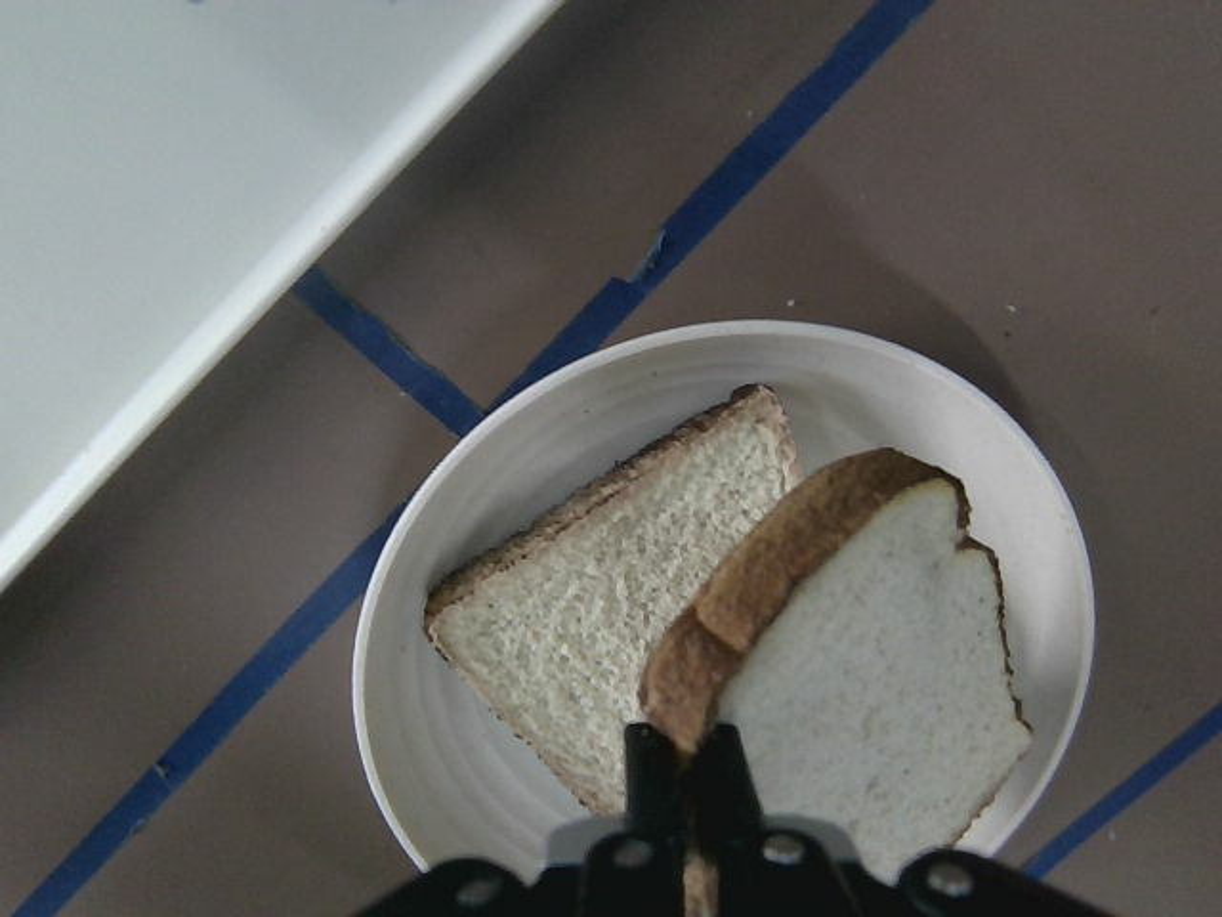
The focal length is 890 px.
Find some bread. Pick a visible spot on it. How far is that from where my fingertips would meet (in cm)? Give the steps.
Where the fingertips would meet: pixel (680, 778), depth ≈ 16.0 cm
Bread: pixel (548, 621), depth ≈ 23.0 cm
Ahead = object depth − fingertip depth = 23.0 − 16.0 = 7.0 cm
Right of the fingertips ≈ -2.9 cm
Down from the fingertips ≈ -1.5 cm
Distance = √(ahead² + right² + down²) = √(7.0² + (-2.9)² + (-1.5)²) = 7.7 cm
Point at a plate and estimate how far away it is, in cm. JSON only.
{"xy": [461, 788], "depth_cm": 25.1}
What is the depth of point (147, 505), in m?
0.231
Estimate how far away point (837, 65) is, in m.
0.213
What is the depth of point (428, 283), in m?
0.220
